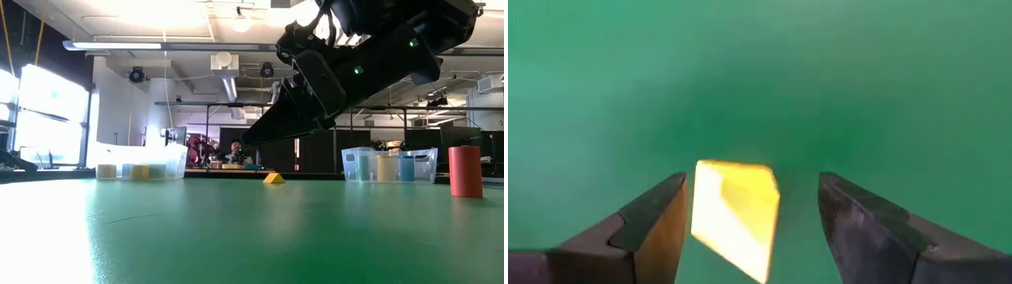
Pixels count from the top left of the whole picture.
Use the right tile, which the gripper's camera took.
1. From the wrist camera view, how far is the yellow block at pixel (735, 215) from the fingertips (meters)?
0.012 meters
